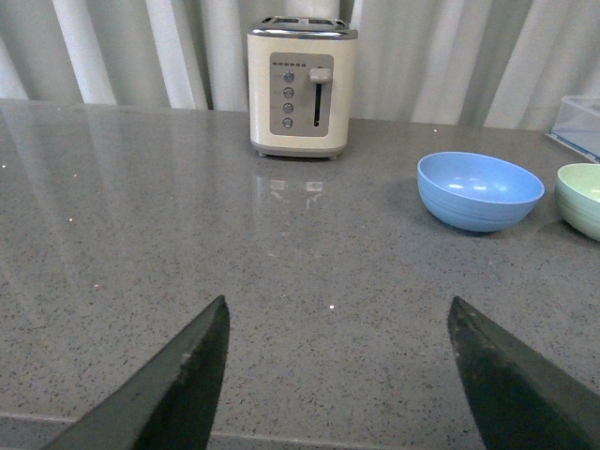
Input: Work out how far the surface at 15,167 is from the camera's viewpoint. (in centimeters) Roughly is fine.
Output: Around 52 cm.
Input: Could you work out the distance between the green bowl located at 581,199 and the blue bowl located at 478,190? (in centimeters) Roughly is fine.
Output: Around 11 cm.
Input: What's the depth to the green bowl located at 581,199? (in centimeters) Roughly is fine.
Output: Around 39 cm.
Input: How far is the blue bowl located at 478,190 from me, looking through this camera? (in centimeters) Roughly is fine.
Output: Around 47 cm.
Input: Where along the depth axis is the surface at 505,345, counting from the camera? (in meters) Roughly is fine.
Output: Around 0.08 m.
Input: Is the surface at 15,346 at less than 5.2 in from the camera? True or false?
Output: False.
